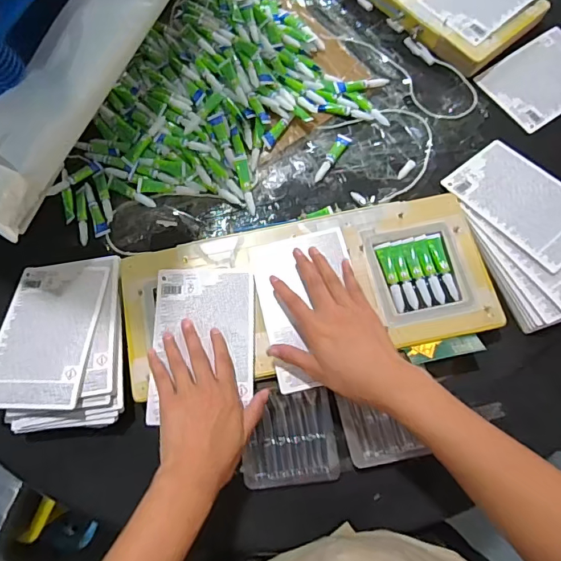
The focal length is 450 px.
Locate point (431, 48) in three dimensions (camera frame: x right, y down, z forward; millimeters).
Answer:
(230, -357, 662)

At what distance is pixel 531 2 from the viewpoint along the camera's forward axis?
646mm

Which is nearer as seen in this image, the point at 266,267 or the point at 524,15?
the point at 266,267

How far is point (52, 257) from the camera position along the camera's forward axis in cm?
56.6

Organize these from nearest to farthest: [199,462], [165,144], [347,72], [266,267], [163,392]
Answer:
[199,462]
[163,392]
[266,267]
[165,144]
[347,72]

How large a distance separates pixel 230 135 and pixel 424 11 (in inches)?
13.85

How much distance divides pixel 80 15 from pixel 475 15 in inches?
21.77

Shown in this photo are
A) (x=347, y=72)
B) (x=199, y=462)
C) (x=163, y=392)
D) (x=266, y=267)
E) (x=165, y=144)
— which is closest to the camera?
(x=199, y=462)

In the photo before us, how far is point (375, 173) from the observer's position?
24.54 inches

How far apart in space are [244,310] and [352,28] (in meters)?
0.484

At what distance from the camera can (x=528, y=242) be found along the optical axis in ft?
1.901

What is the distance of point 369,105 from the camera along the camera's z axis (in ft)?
2.068

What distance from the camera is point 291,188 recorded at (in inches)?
24.08

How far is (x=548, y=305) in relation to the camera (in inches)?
22.04

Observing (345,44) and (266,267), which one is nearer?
(266,267)

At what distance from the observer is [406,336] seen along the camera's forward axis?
53.8 centimetres

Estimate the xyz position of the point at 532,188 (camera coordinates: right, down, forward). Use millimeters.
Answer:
(328, -126, 608)

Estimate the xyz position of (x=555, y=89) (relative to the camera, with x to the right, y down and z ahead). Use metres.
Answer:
(0.399, -0.283, 0.657)

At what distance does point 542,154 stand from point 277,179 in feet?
1.240

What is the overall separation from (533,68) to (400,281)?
41.7 centimetres

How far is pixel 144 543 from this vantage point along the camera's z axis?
37.4 centimetres

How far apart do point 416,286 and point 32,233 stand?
0.494m

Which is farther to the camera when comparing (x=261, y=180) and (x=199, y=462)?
(x=261, y=180)
